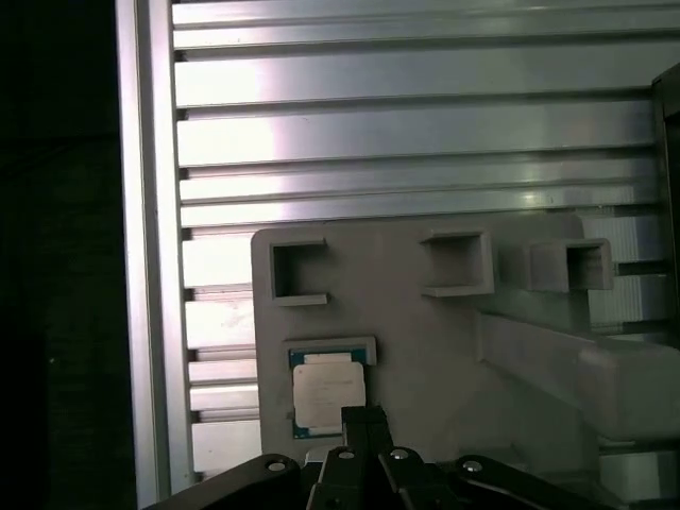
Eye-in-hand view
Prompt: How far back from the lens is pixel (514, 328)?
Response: About 8.6 inches

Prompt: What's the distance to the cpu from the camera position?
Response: About 10.0 inches

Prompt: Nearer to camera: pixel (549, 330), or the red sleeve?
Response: No red sleeve in this image

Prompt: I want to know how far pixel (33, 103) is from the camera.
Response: About 43.1 inches

